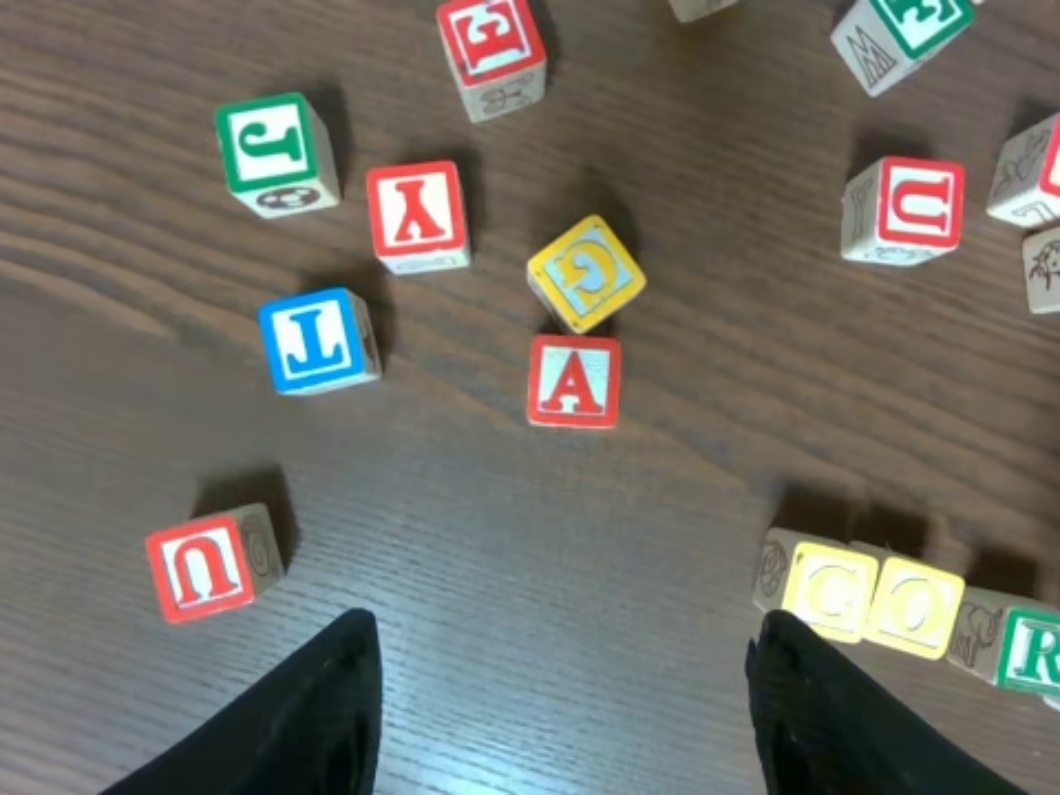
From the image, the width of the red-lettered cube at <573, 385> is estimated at 0.029m.
